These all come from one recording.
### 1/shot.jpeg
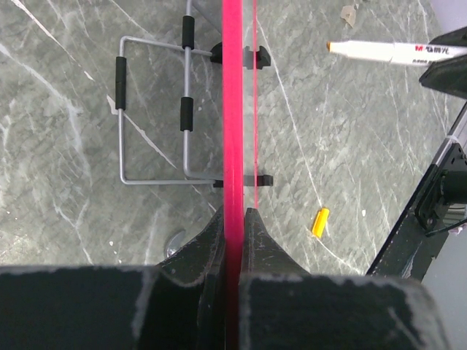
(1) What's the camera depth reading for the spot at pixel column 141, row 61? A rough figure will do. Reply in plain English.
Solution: I'd estimate 34 cm.
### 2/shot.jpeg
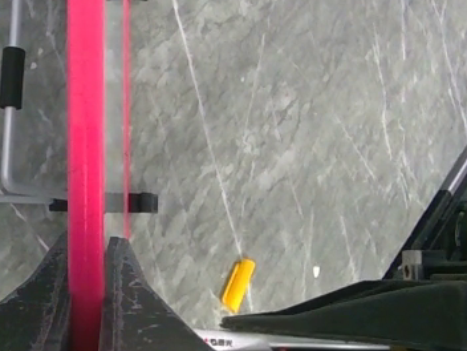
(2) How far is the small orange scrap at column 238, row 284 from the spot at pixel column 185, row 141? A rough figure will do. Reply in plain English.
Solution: Looks like 12 cm.
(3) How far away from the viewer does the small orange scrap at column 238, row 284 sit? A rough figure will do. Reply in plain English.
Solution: 46 cm, roughly.
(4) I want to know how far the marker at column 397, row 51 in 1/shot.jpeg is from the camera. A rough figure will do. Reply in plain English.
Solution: The camera is 14 cm from the marker at column 397, row 51 in 1/shot.jpeg.
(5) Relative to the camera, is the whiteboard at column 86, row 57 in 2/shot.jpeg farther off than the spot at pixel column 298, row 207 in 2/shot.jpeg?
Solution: no
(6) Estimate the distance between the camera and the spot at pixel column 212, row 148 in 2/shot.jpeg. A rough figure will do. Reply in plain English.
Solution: Depth: 45 cm.
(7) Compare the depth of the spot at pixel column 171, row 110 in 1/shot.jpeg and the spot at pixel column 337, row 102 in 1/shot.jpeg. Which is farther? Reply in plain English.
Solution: That would be the spot at pixel column 337, row 102 in 1/shot.jpeg.
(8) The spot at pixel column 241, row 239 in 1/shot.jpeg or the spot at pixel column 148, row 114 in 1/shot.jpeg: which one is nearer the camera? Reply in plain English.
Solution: Looks like the spot at pixel column 241, row 239 in 1/shot.jpeg.
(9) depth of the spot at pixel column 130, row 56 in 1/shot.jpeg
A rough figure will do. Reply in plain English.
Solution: Estimated at 34 cm.
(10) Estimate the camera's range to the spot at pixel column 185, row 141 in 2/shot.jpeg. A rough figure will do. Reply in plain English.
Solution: 43 cm, roughly.
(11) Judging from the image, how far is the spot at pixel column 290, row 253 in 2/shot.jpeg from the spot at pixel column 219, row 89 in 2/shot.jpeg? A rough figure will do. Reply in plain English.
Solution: 15 cm or so.
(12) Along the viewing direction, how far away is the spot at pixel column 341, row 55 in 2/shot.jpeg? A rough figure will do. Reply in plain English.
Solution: It's roughly 56 cm from the lens.
